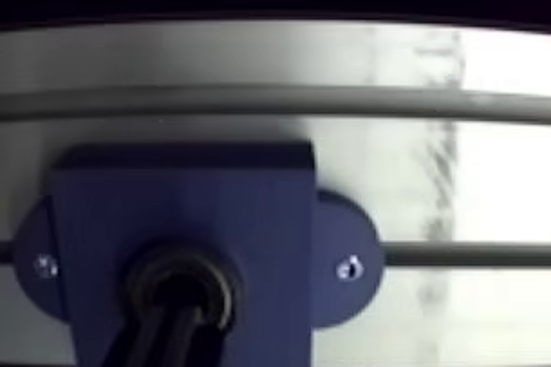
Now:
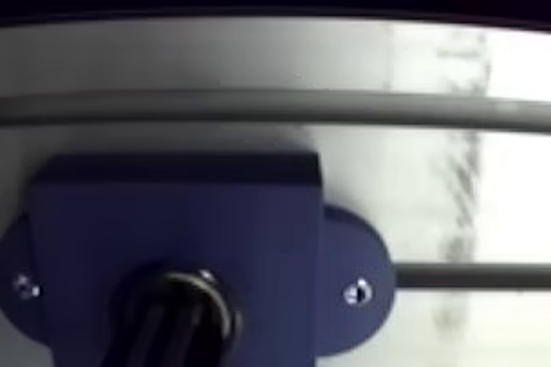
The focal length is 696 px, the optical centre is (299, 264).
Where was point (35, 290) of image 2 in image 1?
[53, 270]
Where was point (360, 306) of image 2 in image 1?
[352, 281]
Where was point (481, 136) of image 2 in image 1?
[457, 125]
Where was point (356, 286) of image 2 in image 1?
[348, 263]
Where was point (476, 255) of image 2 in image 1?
[455, 235]
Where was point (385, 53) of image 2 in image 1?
[368, 51]
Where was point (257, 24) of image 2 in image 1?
[254, 26]
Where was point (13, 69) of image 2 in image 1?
[32, 68]
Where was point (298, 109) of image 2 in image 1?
[293, 102]
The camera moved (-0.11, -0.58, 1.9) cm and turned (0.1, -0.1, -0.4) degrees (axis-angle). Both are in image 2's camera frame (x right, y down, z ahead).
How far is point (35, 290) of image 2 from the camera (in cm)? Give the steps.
In image 1: (53, 270)
Lens distortion: too large to triangulate
Depth ≈ 19.2 cm
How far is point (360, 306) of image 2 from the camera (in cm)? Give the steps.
In image 1: (352, 281)
Lens distortion: small
With the camera's turn undone = (352, 281) rotated by (-0.1, 0.1, 0.4) degrees = (353, 283)
Disparity in y = 283 − 306 = -23 px
Pixels from centre = 283 − 264 = 19 px
Depth = (focal length × move down − pixels from centre × move ahead) / disparity = (696 × (-0.58) − 19 × 1.9) / (-23) = (-403.68 − 36.1) / (-23) = -439.78 / (-23) = 19.1 cm
